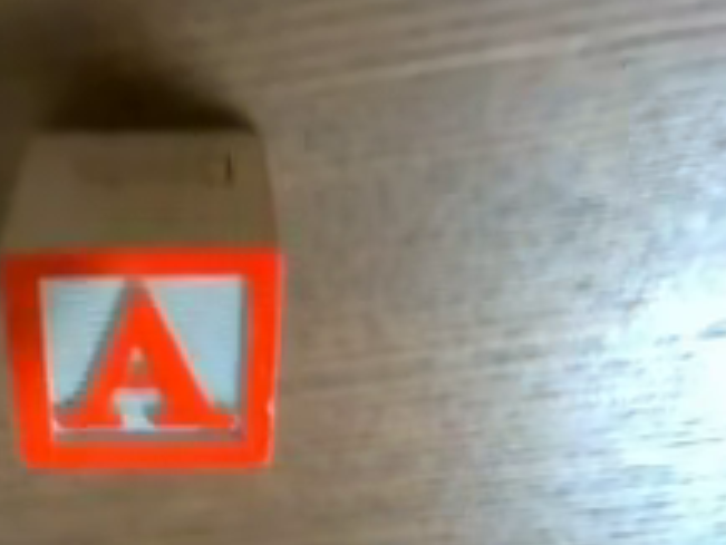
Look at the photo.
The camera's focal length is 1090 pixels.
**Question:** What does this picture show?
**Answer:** A block with an orange-red letter A and a matching border sits on a wood-grain surface, with bright light reflecting on the right.

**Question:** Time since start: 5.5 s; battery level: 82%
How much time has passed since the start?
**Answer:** 5.5 s have passed since the start.

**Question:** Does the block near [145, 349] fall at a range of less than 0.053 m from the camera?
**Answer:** no

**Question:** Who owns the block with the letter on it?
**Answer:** I can't tell from the photo who owns the block.

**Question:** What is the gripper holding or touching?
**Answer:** No gripper is visible in the photo, and nothing is seen being held.

